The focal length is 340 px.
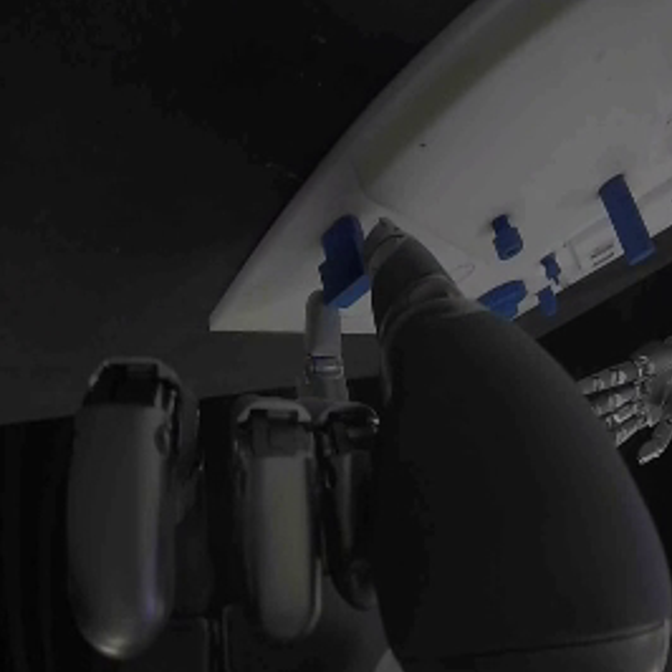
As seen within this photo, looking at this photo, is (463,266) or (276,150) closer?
(276,150)

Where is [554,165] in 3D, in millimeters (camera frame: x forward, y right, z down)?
(119, 91, -61)

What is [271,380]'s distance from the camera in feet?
1.059

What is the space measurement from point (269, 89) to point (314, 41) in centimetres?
1.7

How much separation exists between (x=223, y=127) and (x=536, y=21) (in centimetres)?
9.3

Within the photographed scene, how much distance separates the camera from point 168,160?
0.099 m

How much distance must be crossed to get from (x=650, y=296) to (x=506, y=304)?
1.083 metres

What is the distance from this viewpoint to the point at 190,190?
113mm

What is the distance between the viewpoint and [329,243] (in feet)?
0.462

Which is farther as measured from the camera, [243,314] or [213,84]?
[243,314]

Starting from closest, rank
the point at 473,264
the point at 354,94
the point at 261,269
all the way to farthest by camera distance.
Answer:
the point at 354,94 → the point at 261,269 → the point at 473,264

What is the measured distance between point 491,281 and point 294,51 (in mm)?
236

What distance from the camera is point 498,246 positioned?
0.145 metres

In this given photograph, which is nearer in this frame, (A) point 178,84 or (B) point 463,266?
(A) point 178,84

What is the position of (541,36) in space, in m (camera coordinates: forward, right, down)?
(0.067, 0.052, -0.067)

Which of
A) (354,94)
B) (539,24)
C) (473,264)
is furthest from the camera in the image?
(473,264)

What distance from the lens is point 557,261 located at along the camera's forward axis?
27.5cm

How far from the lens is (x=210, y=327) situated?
0.184 metres

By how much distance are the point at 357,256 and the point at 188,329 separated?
0.377 ft

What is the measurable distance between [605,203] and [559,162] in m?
0.055

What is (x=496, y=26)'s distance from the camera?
0.240 ft

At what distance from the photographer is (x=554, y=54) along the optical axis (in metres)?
0.072

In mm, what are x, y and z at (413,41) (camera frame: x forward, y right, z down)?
(86, 20, -71)
